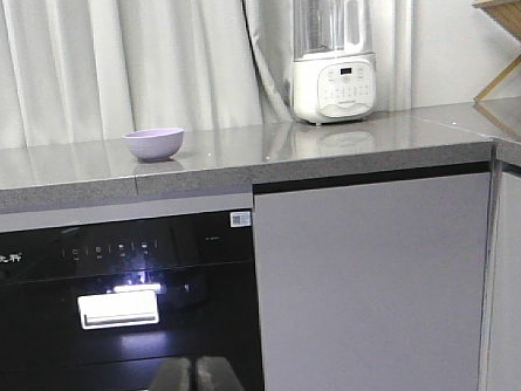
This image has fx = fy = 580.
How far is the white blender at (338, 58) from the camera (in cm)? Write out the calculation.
Real size ≈ 20.1 cm
Edge pixels: (294, 58), (374, 58)
Size in pixels = 374 - 294 = 80 px
Distance = focal length * real size / size in pixels = 580 * 20.1 / 80 = 145.7 cm
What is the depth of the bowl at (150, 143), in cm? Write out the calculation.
Real size ≈ 11.4 cm
Edge pixels: (127, 143), (180, 143)
Size in pixels = 180 - 127 = 53 px
Distance = focal length * real size / size in pixels = 580 * 11.4 / 53 = 124.8 cm
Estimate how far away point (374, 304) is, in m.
1.220
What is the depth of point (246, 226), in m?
1.171
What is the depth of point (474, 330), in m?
1.236
